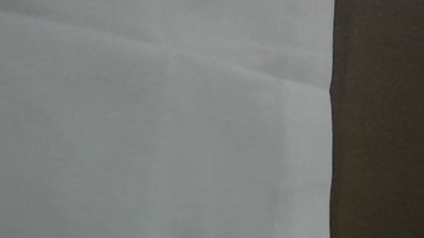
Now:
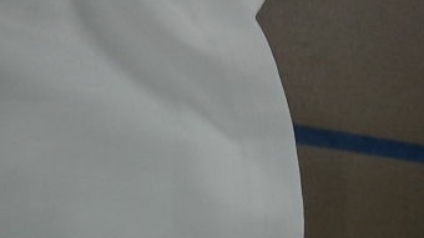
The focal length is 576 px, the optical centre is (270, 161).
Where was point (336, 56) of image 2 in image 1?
out of view
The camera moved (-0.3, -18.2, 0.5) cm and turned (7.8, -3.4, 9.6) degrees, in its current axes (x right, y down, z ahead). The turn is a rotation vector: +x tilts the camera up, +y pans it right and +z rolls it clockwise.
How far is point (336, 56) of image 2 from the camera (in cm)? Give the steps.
Match in image 1: out of view, so can't triangulate
Depth by eye ≈ 30.9 cm
